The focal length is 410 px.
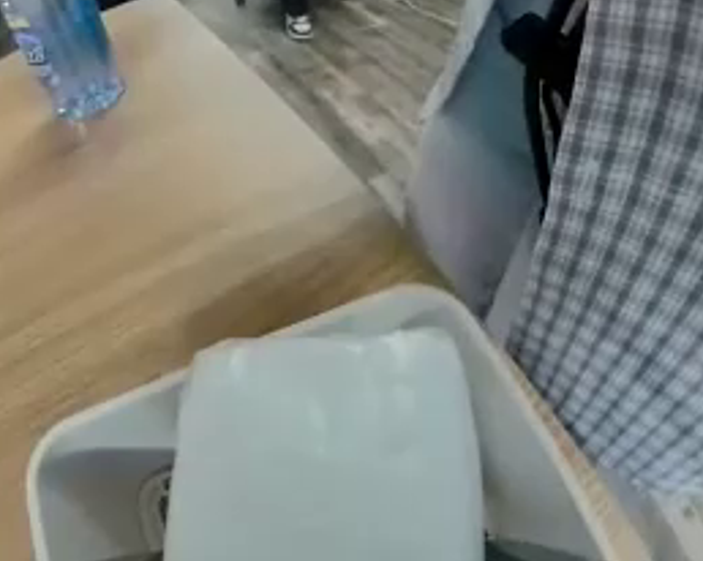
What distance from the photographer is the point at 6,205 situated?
0.785ft

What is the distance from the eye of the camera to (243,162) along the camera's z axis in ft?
0.838

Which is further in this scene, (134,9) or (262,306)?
(134,9)

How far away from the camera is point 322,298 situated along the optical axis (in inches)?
7.72

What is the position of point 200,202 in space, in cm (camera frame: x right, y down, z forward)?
(-8.8, -4.7, 23.4)

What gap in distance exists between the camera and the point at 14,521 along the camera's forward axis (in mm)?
126

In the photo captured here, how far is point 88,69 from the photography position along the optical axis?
0.268m

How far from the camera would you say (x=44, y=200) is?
240 millimetres

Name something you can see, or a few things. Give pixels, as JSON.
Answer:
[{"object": "white holder", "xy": [88, 456]}]

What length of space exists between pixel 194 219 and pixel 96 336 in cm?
8.5

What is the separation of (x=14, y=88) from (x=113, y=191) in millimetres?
268

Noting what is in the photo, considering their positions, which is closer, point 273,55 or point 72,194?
point 72,194

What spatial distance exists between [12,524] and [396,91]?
1.584 metres

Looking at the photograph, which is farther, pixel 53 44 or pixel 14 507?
pixel 53 44

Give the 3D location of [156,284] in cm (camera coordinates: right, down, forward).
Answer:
(-10.0, 0.0, 20.0)

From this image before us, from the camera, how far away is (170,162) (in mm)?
257

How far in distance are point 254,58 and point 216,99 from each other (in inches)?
61.08

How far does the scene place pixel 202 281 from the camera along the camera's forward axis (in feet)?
0.660
